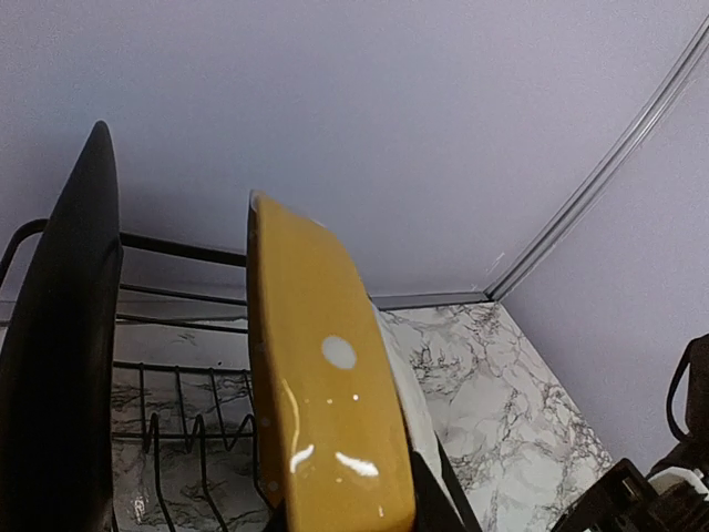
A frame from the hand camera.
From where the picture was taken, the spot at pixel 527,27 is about 28.7 centimeters away.
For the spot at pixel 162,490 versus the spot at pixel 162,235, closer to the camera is the spot at pixel 162,490.
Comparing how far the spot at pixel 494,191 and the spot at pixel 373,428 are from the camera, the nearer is the spot at pixel 373,428.
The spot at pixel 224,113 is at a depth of 23.2 centimeters.
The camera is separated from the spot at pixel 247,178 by 28.5 centimeters.
